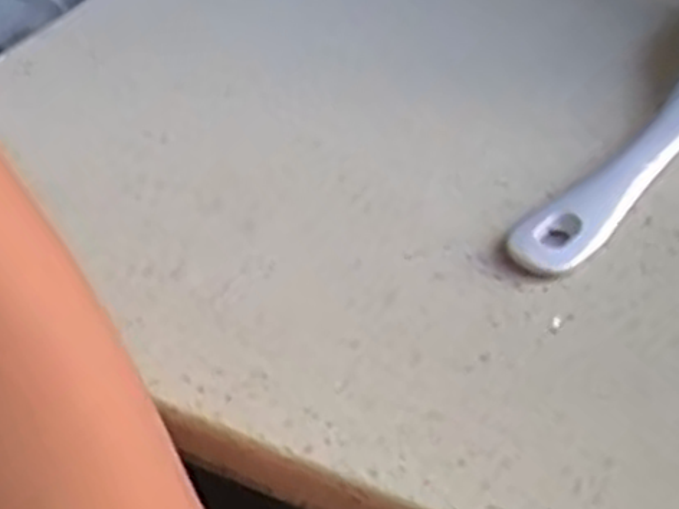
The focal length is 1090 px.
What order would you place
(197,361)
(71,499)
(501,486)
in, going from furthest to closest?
1. (197,361)
2. (501,486)
3. (71,499)

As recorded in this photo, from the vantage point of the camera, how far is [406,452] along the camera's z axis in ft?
0.886

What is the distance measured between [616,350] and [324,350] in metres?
0.083

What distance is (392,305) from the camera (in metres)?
0.312

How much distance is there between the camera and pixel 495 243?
13.11 inches

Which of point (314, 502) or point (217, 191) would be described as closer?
point (314, 502)

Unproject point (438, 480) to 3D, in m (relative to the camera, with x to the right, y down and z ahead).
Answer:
(0.024, 0.056, 0.263)

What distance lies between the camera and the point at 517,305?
31.4cm

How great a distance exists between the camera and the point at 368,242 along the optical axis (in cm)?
33.5

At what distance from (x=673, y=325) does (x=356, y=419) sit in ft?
0.336

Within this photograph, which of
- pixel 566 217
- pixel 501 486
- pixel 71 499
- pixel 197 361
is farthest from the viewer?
pixel 566 217

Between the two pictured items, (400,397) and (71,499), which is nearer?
(71,499)

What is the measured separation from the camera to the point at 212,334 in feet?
0.982

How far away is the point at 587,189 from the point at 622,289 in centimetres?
3.8

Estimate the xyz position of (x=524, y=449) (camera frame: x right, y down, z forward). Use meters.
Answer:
(0.047, 0.049, 0.270)

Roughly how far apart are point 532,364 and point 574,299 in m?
0.032

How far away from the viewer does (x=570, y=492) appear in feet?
0.856

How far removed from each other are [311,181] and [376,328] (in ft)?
0.254

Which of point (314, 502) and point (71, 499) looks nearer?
point (71, 499)

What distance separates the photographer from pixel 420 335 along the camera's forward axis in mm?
302

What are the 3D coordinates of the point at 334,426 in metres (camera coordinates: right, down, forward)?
(-0.001, 0.044, 0.276)

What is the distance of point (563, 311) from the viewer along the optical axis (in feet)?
1.024

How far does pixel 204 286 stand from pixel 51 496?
0.342ft
